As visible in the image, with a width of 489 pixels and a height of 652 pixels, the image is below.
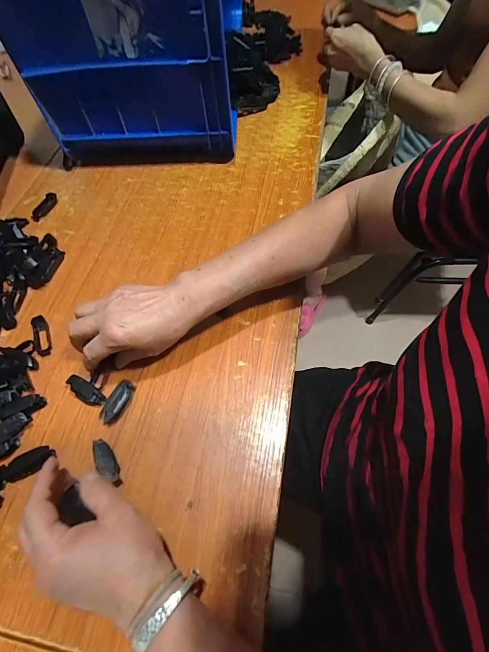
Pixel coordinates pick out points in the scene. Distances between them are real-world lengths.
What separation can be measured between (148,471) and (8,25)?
578mm

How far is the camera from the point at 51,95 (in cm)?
47.2

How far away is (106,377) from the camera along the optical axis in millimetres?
384

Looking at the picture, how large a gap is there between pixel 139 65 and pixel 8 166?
33.6cm

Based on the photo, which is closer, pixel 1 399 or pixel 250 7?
pixel 1 399

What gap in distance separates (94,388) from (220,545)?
213mm

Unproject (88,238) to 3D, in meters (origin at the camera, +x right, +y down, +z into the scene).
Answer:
(-0.242, -0.137, 0.497)

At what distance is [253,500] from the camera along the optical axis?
1.033 feet

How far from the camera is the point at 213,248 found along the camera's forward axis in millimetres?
478

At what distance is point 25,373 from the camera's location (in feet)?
1.250

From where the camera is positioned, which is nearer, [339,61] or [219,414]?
[219,414]

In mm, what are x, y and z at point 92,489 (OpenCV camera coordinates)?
(-130, 140, 273)

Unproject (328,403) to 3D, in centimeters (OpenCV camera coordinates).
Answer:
(12.6, 11.7, 47.9)

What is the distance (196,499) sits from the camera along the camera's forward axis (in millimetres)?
317

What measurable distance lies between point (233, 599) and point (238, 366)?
0.714 ft

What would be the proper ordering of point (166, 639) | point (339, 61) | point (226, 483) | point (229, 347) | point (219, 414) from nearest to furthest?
point (166, 639) < point (226, 483) < point (219, 414) < point (229, 347) < point (339, 61)

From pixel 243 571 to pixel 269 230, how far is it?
0.337 meters

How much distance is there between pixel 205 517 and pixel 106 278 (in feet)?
1.112

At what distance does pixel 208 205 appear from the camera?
1.709ft

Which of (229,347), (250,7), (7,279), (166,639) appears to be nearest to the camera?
(166,639)

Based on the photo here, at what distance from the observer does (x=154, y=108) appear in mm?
491

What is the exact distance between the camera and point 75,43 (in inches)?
16.91

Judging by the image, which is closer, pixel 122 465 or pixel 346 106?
pixel 122 465
